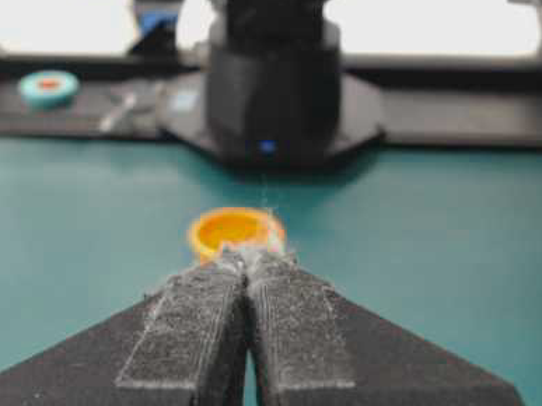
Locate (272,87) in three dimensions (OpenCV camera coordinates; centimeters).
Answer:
(0.1, -9.5, 75.6)

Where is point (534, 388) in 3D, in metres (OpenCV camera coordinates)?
(0.026, 0.018, 0.090)

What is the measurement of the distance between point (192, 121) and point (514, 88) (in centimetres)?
34.5

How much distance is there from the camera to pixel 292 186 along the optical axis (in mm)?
738

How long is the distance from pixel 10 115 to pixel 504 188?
45.1 centimetres

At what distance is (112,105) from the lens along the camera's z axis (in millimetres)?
885

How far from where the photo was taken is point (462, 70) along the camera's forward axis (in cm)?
93.4

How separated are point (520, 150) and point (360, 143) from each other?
150 millimetres

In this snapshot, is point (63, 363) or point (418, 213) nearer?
point (63, 363)

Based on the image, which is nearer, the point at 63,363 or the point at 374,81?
the point at 63,363

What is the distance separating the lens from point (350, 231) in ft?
2.239

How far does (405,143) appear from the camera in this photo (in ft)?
2.664

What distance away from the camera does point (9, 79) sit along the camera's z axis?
36.50 inches

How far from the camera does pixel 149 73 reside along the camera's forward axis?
0.945m

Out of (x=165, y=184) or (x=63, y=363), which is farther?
(x=165, y=184)

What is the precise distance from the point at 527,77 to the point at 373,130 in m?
0.218

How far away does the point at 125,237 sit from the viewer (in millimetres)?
675
